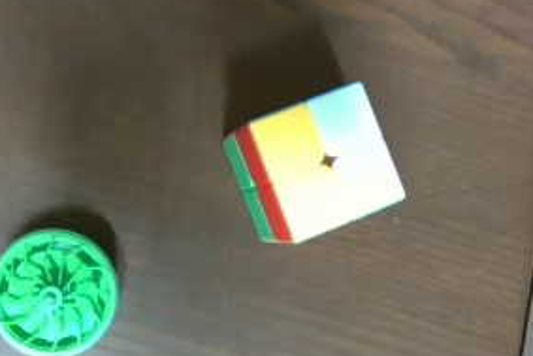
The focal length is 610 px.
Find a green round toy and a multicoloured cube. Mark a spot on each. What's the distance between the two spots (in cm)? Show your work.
Green round toy: pixel (51, 287), depth ≈ 24.1 cm
Multicoloured cube: pixel (311, 162), depth ≈ 23.2 cm
Offset in the image plane ≈ 11.1 cm
Depth offset = 24.1 - 23.2 = 0.9 cm
Straight-line distance = √(offset in the image plane² + depth offset²) = √(11.1² + 0.9²) = 11.1 cm
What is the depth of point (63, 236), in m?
0.24
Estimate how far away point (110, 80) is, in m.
0.28
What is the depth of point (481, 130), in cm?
29.7
